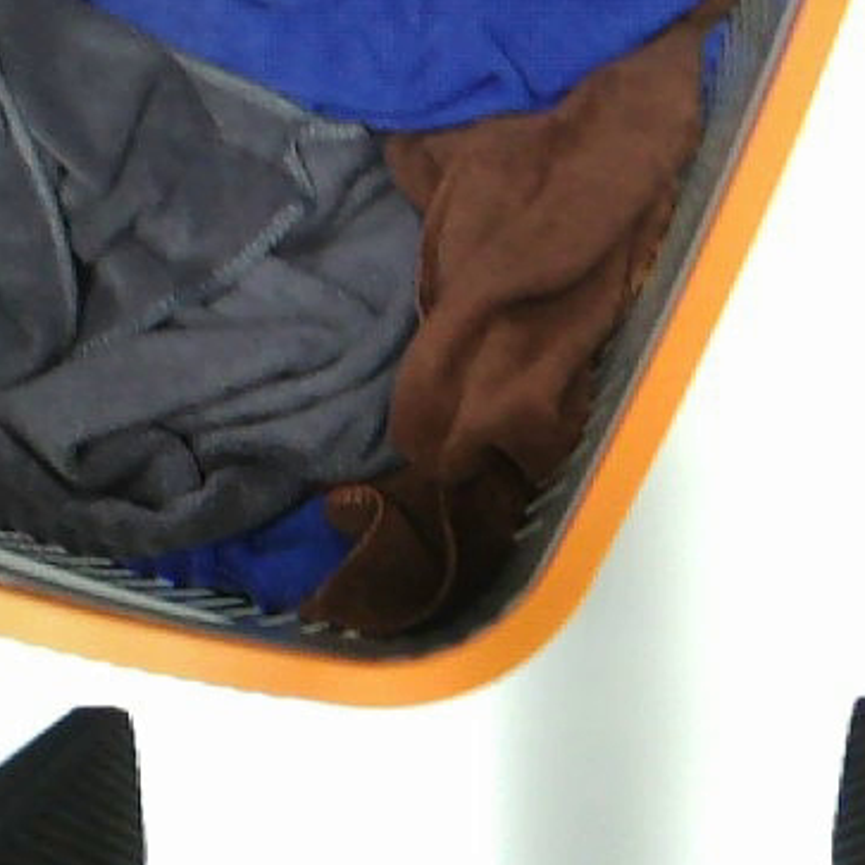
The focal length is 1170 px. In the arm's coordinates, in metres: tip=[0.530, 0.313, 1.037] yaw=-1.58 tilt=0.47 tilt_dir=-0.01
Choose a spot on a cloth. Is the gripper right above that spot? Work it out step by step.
Cloth: at (113, 308)
Going straight down, the gripper lands at: (471, 695)
Error right in the image ≈ -0.114 m
Error up in the image ≈ 0.109 m
Image right, in the arm's axes = (cos(yaw), sin(yaw)) = (cos(-1.58), sin(-1.58)) = (-0.009, -1.000)
Image up, in the arm's axes = (-sin(yaw), cos(yaw)) = (1.000, -0.009)
Move = error right × image right + error up × image up = -0.114 × (-0.009, -1.000) + 0.109 × (1.000, -0.009) = (0.110, 0.113) m
Target = tip + move = (0.530, 0.313) + (0.110, 0.113) = (0.640, 0.426) m
Distance to move = √(0.110² + 0.113²) = 0.158 m
Lined up (within 0.02 m)? 0.158 ≥ 0.02, so no
